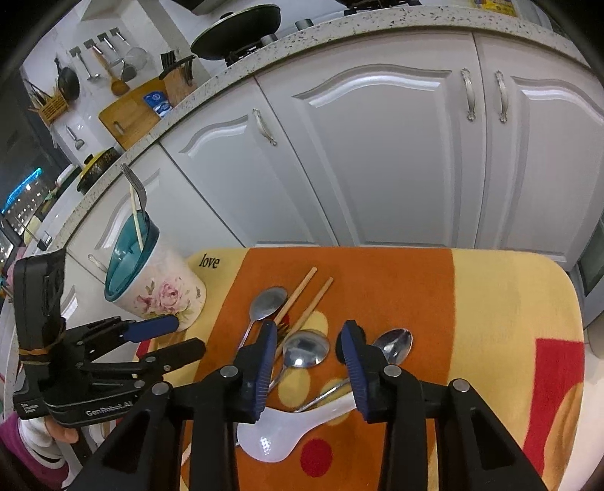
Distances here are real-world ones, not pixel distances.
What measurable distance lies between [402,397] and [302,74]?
50.2cm

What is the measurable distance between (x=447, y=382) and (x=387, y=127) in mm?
447

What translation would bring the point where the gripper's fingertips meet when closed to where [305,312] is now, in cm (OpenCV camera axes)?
(0.0, 0.8, 9.8)

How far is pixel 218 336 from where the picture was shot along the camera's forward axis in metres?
0.257

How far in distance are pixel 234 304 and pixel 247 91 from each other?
1.487 ft

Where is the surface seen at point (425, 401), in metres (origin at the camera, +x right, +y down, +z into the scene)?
(0.041, 0.046, 0.062)

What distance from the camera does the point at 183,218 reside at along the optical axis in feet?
2.430

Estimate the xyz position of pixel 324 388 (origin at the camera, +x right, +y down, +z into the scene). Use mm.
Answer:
(17, 101, 177)

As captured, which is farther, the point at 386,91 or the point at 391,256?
the point at 386,91

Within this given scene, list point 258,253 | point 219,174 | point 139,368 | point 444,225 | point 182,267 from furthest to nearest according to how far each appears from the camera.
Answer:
point 219,174 → point 444,225 → point 258,253 → point 182,267 → point 139,368

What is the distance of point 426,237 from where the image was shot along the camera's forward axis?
0.596 metres

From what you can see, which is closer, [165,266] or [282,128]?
[165,266]

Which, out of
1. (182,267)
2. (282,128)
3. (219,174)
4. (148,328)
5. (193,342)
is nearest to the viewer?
(193,342)

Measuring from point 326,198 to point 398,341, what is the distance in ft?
1.707

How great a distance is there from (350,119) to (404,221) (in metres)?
0.311

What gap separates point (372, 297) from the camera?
21.0cm

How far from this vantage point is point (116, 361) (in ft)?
1.684

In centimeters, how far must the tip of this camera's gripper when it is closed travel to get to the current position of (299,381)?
8.8

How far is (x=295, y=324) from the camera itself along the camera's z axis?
0.226m

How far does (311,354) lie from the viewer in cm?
19.7

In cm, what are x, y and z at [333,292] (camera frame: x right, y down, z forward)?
(2.9, 2.4, 23.1)

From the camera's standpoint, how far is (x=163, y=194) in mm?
654

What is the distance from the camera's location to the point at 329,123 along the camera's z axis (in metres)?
0.422

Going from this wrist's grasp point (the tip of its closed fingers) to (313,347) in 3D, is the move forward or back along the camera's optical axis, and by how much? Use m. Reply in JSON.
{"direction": "forward", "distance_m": 0.071}

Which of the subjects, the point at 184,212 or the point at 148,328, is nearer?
the point at 148,328

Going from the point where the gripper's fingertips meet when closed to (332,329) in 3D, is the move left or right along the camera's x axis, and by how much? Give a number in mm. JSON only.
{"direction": "right", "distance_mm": 25}

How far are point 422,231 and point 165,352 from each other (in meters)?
0.644
